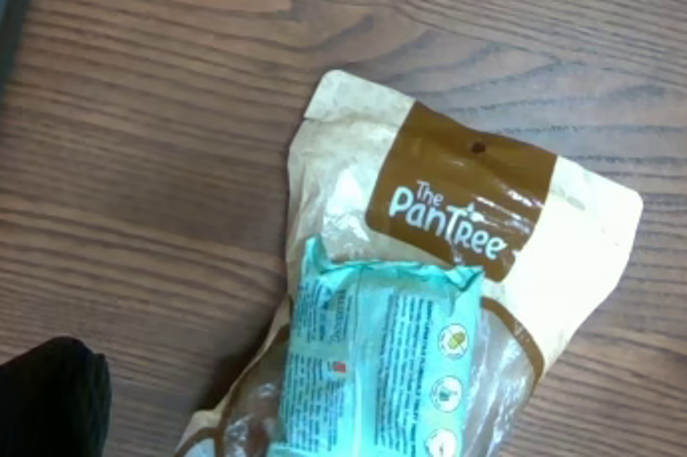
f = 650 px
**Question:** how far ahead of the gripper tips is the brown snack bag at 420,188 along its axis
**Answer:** Still 16.6 cm.

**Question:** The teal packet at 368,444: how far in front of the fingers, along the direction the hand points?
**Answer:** I'd say 10.0 cm.

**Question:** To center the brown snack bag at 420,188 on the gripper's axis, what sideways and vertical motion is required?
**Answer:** In the gripper frame, pointing the fingers straight at the brown snack bag at 420,188 calls for a shift of 0.5 cm right and 6.3 cm down.

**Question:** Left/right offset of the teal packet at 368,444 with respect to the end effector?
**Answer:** 1.5 cm left to line up with the teal packet at 368,444.

